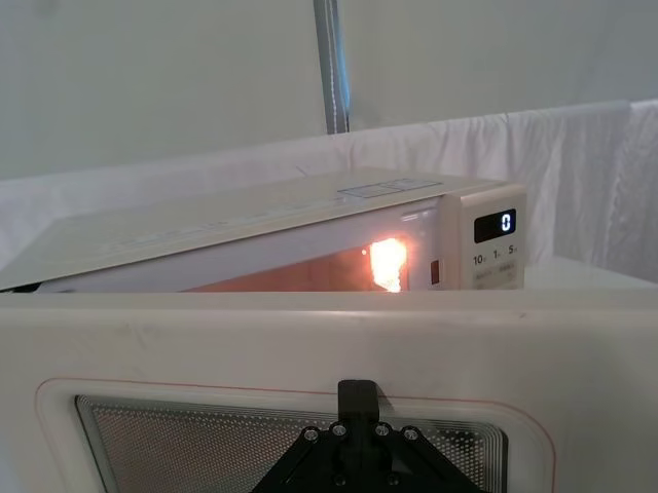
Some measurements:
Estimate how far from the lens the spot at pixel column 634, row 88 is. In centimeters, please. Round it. The spot at pixel column 634, row 88 sits about 125cm away.
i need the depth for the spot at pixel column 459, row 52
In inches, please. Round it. It's about 39in away.
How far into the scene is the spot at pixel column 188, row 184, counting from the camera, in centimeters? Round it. Maybe 59cm.
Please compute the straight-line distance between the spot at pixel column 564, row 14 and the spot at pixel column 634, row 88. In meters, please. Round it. Approximately 0.38m.
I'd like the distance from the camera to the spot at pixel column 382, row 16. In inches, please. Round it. Depth: 36in.
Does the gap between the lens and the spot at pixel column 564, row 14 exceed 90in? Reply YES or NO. NO
